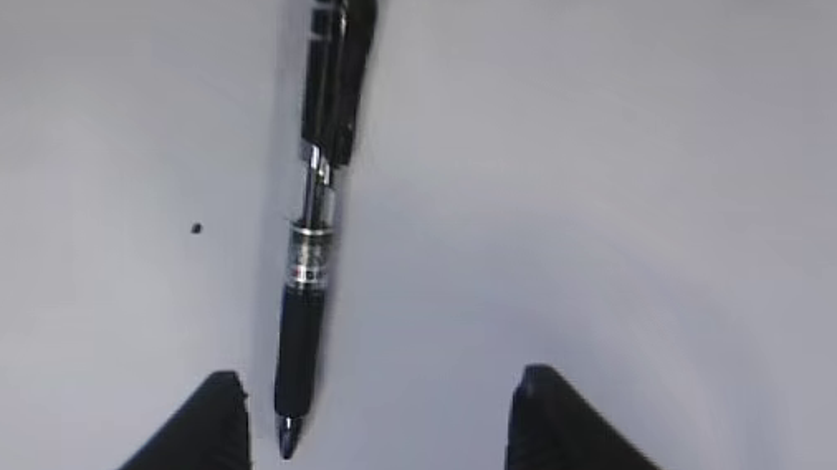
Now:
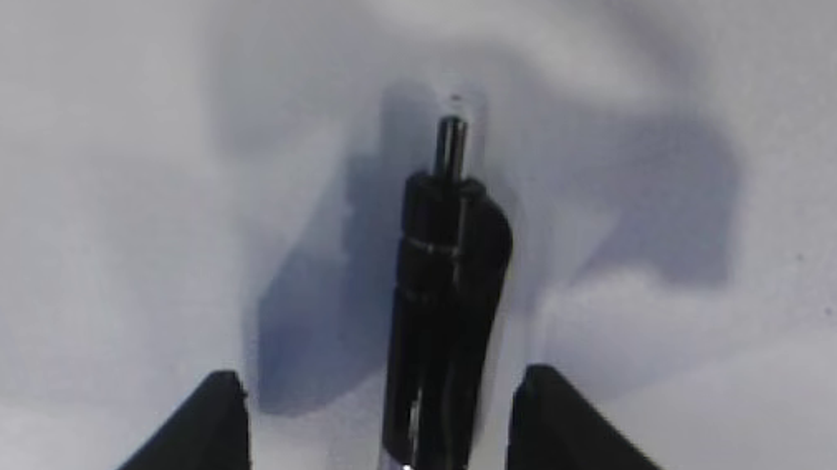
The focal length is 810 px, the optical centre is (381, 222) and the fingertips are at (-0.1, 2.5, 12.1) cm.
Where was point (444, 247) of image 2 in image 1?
[337, 6]
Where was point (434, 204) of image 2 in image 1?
out of view
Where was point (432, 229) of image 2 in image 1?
out of view
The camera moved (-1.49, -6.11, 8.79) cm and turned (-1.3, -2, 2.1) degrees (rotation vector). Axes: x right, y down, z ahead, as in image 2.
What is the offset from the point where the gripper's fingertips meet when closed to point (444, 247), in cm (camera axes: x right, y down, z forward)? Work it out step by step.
Match in image 1: (337, 6)
Lens distortion: small
Without the rotation = (337, 6) rotated by (1.3, 2, -2.1) degrees = (357, -12)
Shift in y = -12 - 247 = -259 px
Pixels from centre = -12 - 222 = -234 px
Depth = (focal length · move down - pixels from centre · move ahead) / shift = (810 · (-6.11) - (-234) · 8.79) / (-259) = (-4949.1 - (-2056.86)) / (-259) = -2892.24 / (-259) = 11.2 cm
Right of the camera = (x - centre x) · depth / focal length = (444 - 381) · 11.2 / 810 = 0.9 cm
Down from the camera = (y - centre y) · depth / focal length = (247 - 222) · 11.2 / 810 = 0.3 cm
Offset = (right, down, depth) - fingertips = (0.9, 0.3, 11.2) - (-0.1, 2.5, 12.1) = (1.0, -2.2, -0.9) cm
Between the fingers? no
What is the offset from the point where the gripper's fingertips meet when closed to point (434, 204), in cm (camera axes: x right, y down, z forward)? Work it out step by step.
Match in image 1: out of view, so can't triangulate
Depth ≈ 11.2 cm
Right of the camera = (x - centre x) · depth / focal length = (434 - 381) · 11.2 / 810 = 0.7 cm
Down from the camera = (y - centre y) · depth / focal length = (204 - 222) · 11.2 / 810 = -0.2 cm
Offset = (right, down, depth) - fingertips = (0.7, -0.2, 11.2) - (-0.1, 2.5, 12.1) = (0.8, -2.7, -0.9) cm
Between the fingers? no
